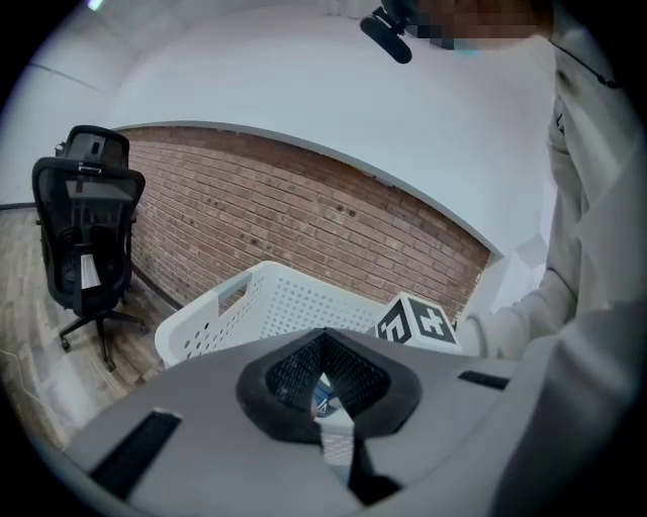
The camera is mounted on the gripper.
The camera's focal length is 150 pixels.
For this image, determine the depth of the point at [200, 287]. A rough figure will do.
roughly 91 cm
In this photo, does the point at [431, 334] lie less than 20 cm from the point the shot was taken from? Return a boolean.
true
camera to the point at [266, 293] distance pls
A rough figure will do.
roughly 30 cm
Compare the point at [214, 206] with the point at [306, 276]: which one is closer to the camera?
the point at [306, 276]
